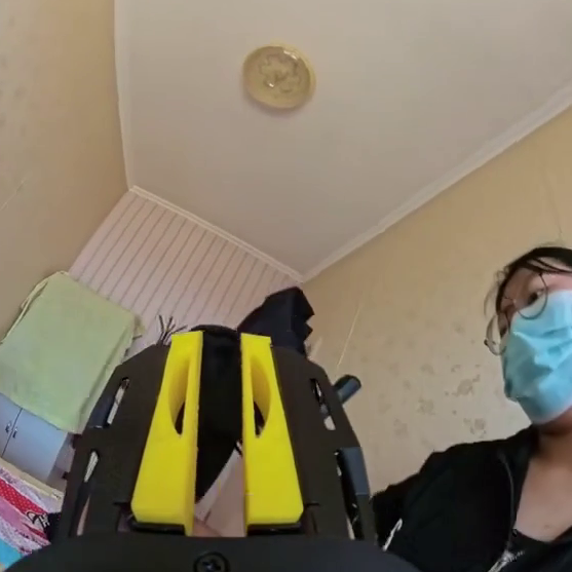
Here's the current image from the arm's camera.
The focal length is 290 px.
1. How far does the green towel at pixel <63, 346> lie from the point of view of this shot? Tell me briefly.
In this image, the depth of the green towel at pixel <63, 346> is roughly 6.0 ft.
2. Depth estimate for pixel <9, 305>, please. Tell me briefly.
The camera is separated from pixel <9, 305> by 5.1 ft.
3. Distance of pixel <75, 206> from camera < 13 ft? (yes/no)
yes
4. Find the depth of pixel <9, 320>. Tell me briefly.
The distance between the lens and pixel <9, 320> is 5.3 ft.
